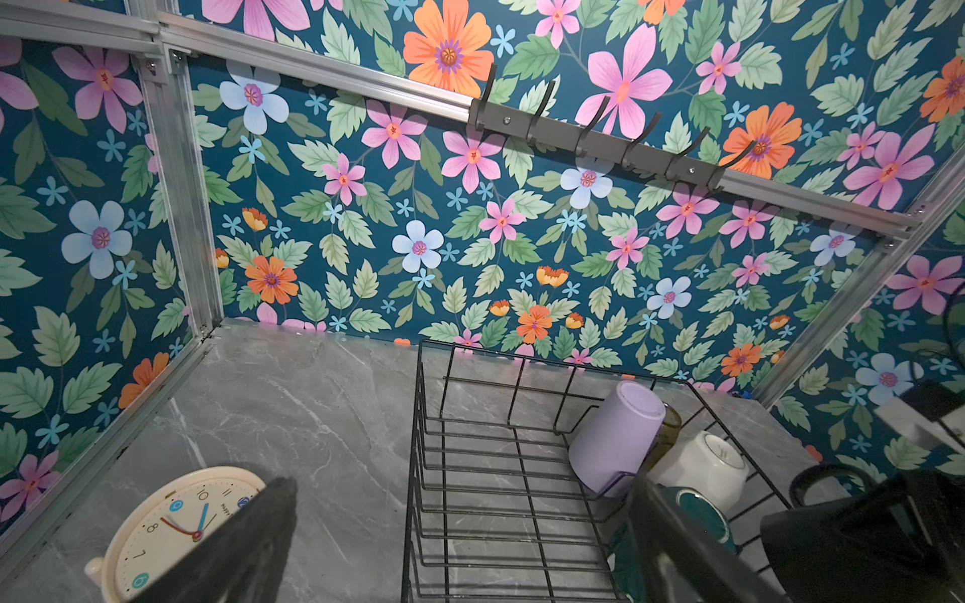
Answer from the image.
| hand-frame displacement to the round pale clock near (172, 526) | Left 26.8 centimetres, down 22.6 centimetres, forward 13.6 centimetres. |
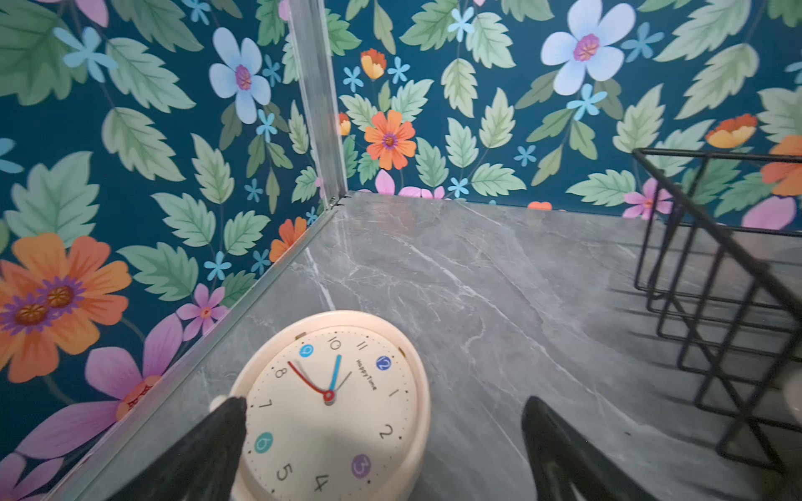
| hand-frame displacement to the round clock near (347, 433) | Left 2.0 centimetres, down 7.0 centimetres, forward 3.9 centimetres. |
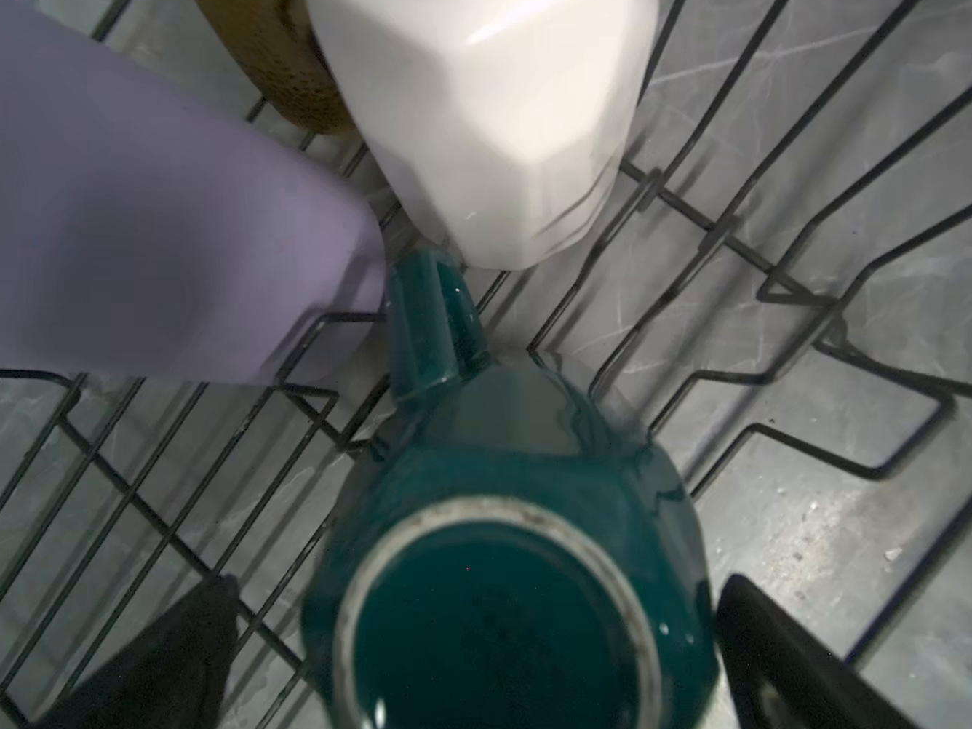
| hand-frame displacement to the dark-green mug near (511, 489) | Right 0.5 centimetres, up 3.7 centimetres, back 0.9 centimetres. |
